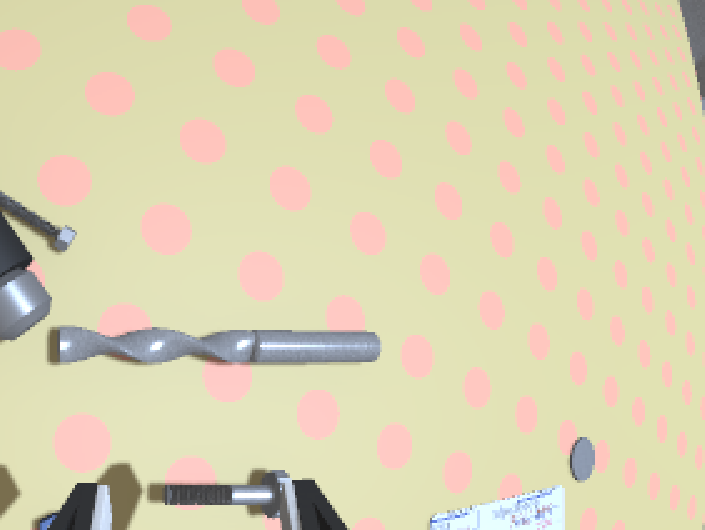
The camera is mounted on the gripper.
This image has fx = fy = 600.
What's the z-distance of the bolt at (233, 493) from the camera?
around 157 mm

the depth at the point at (546, 318)?
around 271 mm

Where along the depth axis is the point at (561, 286), counting from the camera?
around 284 mm

What's farther from the viewpoint: the point at (156, 158) or the point at (641, 103)?
the point at (641, 103)

From where this photo was taken, how far away is the point at (421, 126)?
around 251 mm

